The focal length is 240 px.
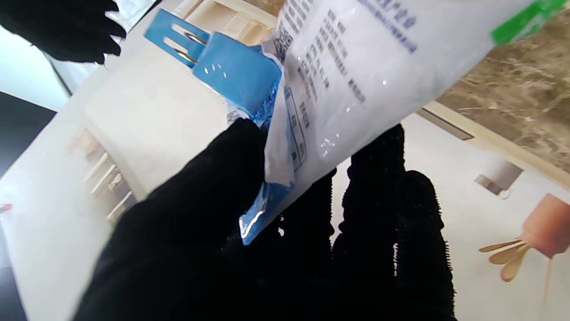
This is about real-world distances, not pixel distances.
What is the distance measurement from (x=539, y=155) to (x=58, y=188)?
4.421 feet

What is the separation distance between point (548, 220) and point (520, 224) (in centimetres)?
4.4

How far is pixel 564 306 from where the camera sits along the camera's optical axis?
388 millimetres

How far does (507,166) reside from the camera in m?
0.47

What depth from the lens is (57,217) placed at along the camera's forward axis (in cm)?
84.5

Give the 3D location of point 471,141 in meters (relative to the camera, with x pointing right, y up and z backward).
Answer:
(0.375, 0.048, -0.494)

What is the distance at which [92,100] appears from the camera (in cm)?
97.5

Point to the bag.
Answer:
(338, 85)

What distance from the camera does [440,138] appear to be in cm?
52.4

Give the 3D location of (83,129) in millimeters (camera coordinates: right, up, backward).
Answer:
(-797, 134, -938)

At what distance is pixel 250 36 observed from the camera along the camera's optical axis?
2.539 feet

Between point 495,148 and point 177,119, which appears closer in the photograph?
point 495,148

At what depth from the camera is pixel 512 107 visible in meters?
0.34

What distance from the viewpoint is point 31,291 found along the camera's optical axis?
79.0 cm

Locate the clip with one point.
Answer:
(231,76)

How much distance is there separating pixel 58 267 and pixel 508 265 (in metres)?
1.20

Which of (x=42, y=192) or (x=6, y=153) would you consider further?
(x=6, y=153)

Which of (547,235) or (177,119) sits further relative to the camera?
(177,119)

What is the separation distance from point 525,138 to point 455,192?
15.8 cm
